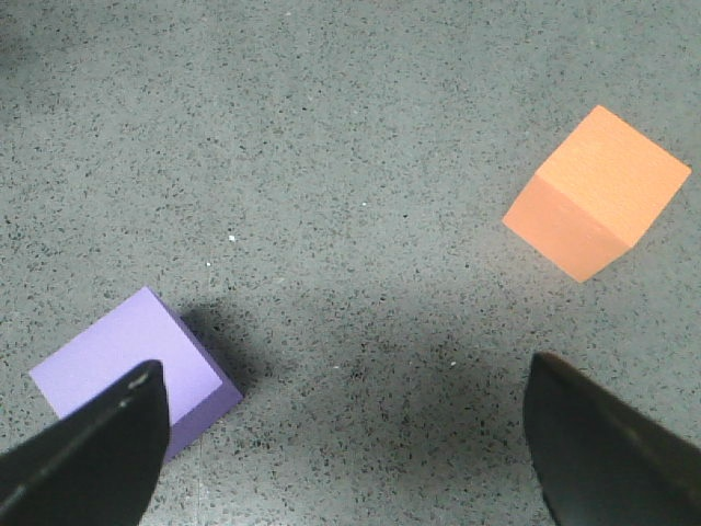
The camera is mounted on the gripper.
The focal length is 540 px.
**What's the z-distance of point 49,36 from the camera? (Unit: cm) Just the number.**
37.4

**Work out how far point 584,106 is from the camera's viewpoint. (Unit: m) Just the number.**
0.370

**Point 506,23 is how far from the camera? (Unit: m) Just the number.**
0.394

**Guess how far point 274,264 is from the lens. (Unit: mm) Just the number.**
322

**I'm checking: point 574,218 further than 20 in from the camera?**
Nope

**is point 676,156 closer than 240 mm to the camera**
Nope

